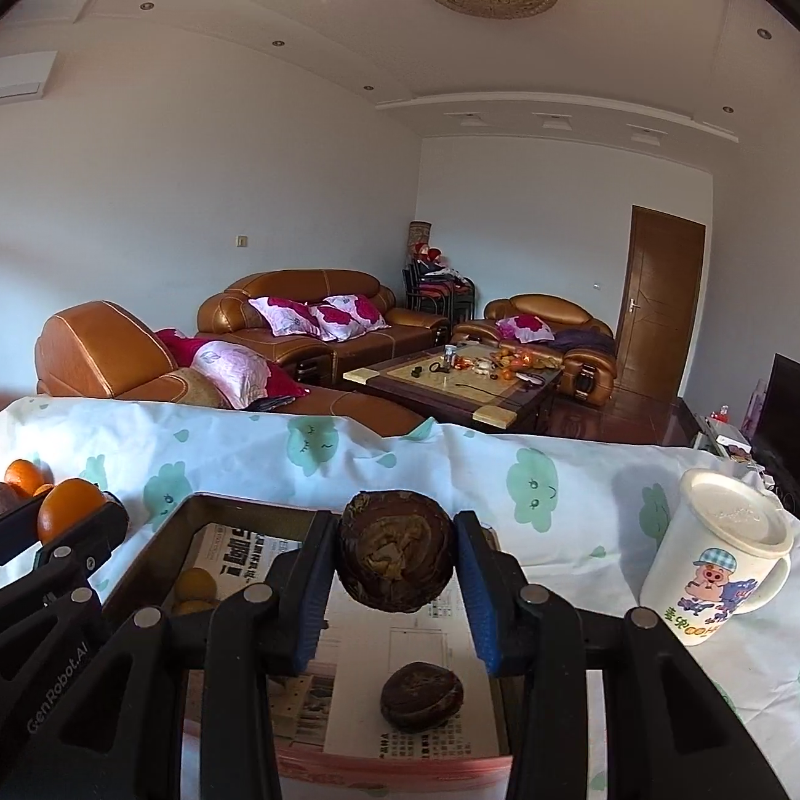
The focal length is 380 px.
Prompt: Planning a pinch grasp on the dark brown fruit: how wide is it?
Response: 1.3 in

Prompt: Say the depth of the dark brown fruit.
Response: 4.0 in

